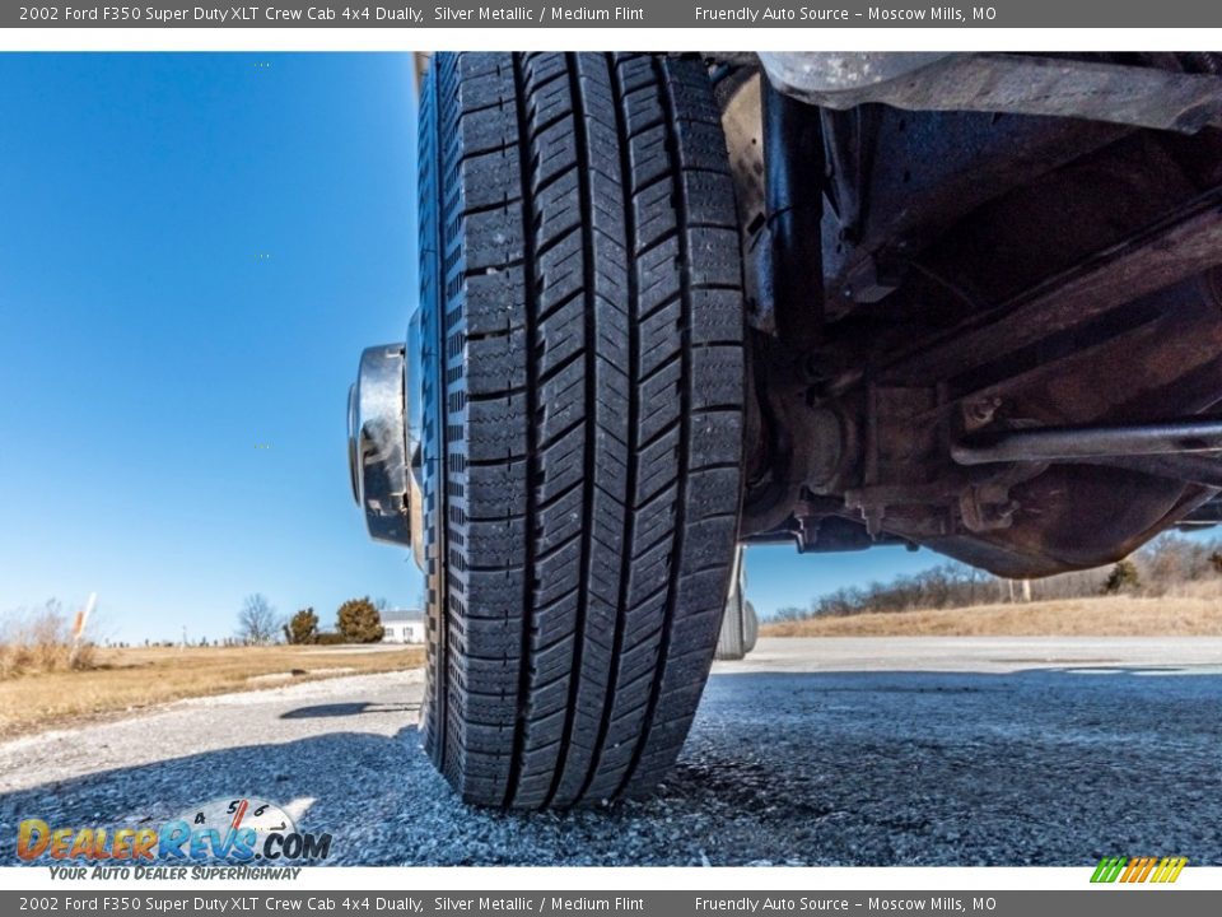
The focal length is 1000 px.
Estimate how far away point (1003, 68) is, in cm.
66.5
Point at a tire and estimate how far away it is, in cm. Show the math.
Pixel: (573, 415)
Edge pixels: (568, 803), (583, 54)
Size in the image = √((583 − 568)² + (803 − 54)²) = 749 px
Actual size ≈ 66.0 cm
Distance from the camera = focal length × actual size / size in the image = 1000 × 66.0 / 749 = 88.1 cm
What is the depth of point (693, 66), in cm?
95.4
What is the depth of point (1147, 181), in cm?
100.0
